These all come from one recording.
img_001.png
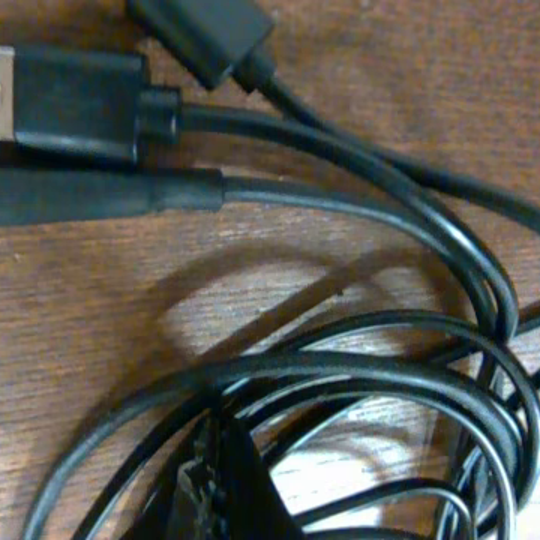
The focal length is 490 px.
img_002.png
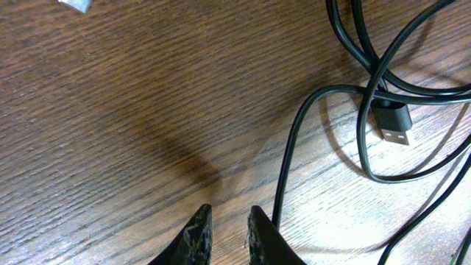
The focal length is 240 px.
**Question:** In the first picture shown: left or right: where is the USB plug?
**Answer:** left

